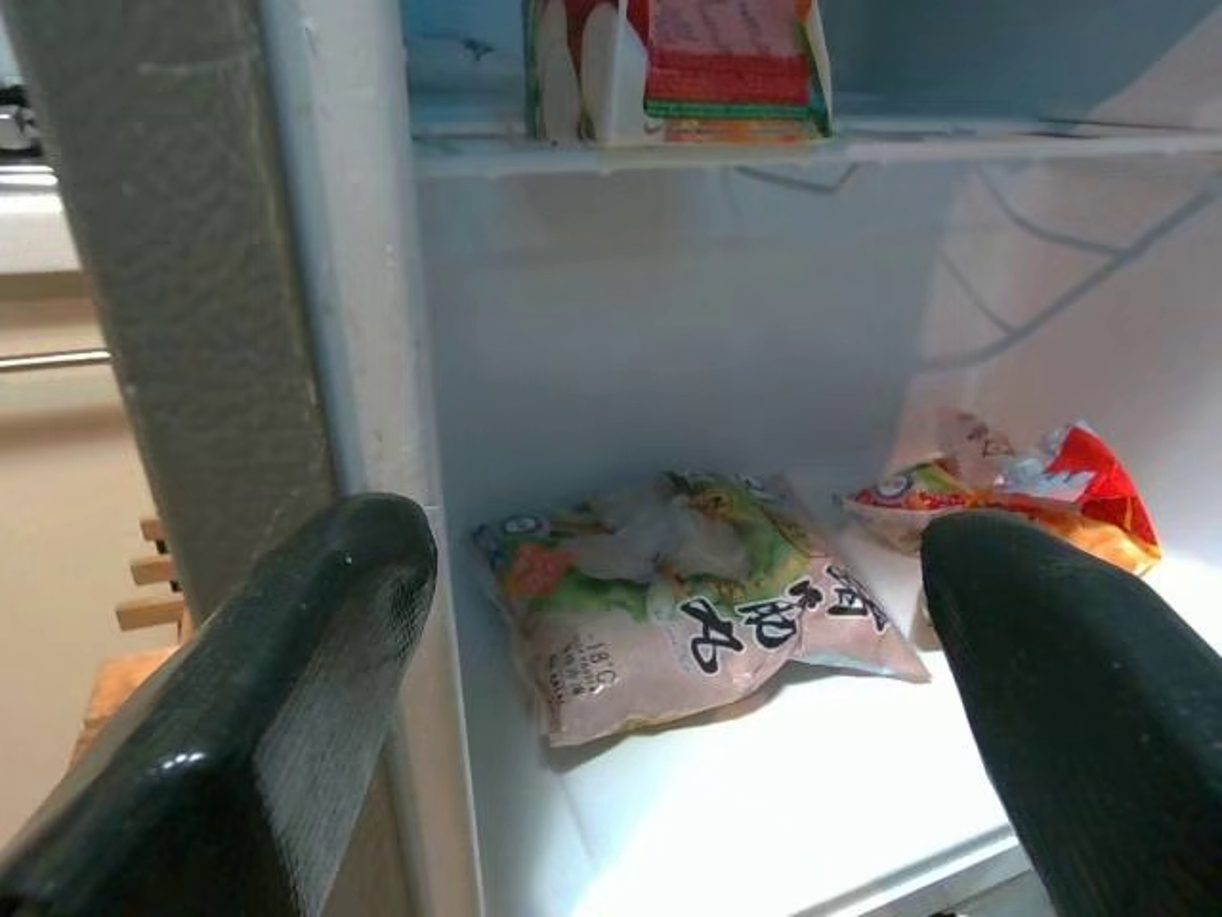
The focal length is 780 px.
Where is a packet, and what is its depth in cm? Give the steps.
Position in the image: (655, 600)
Edges: (513, 628), (843, 567)
Apparent size = √((843 − 513)² + (628 − 567)²) = 336 px
Actual size ≈ 13.4 cm
Depth = focal length × actual size / apparent size = 780 × 13.4 / 336 = 31.1 cm
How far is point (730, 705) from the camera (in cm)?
27.2
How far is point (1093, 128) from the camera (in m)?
0.35
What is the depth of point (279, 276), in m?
0.09
